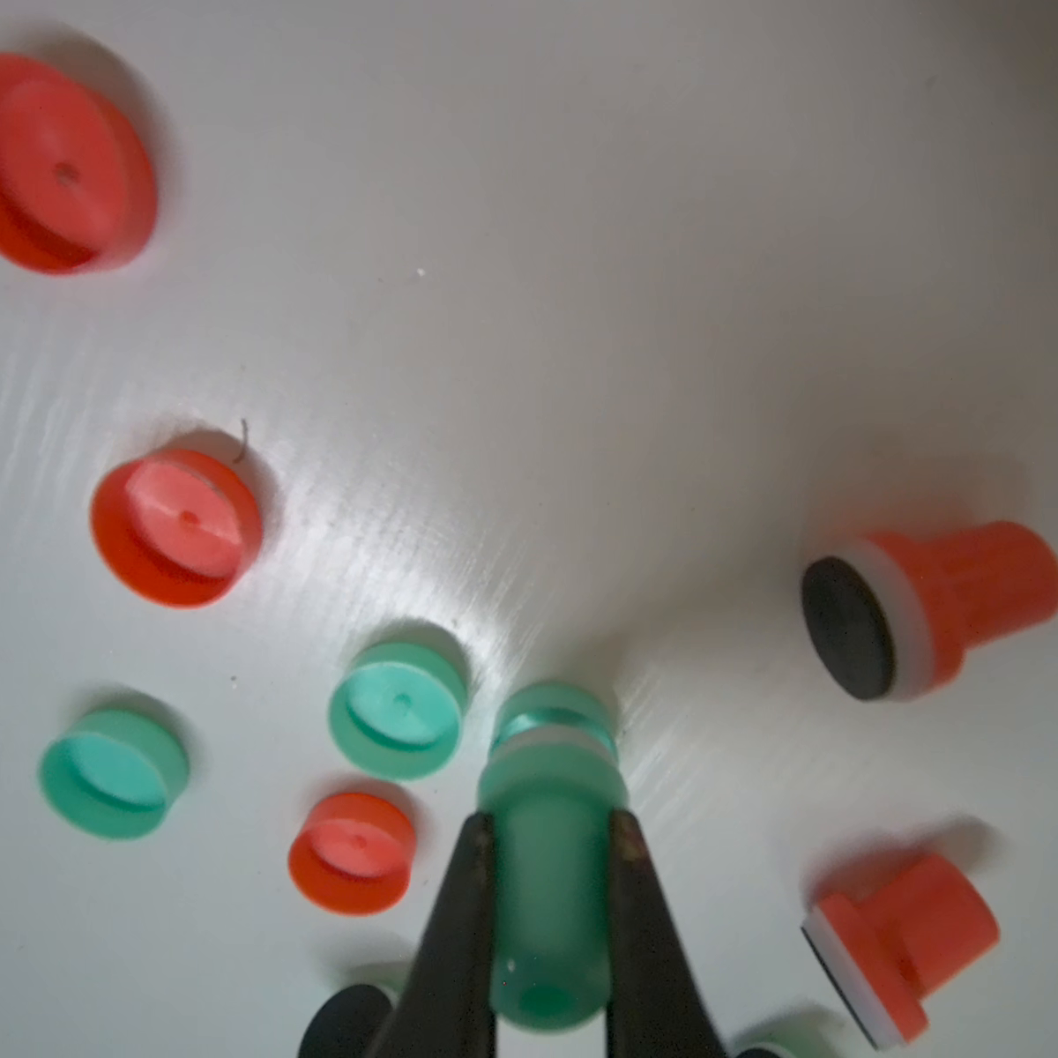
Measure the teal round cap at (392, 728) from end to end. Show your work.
Physical size ≈ 2.9 cm
Endpoints: (382, 779), (410, 643)
Apparent size = √((410 − 382)² + (779 − 643)²) = 139 px
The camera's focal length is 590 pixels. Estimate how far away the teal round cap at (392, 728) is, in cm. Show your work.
Distance from the camera = focal length × physical size / apparent size = 590 × 2.9 / 139 = 12.3 cm
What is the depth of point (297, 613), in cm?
11.5
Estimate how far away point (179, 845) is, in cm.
13.4
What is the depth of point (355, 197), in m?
0.091
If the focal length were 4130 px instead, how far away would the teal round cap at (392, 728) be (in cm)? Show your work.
Distance from the camera = focal length × physical size / apparent size = 4130 × 2.9 / 139 = 86.2 cm
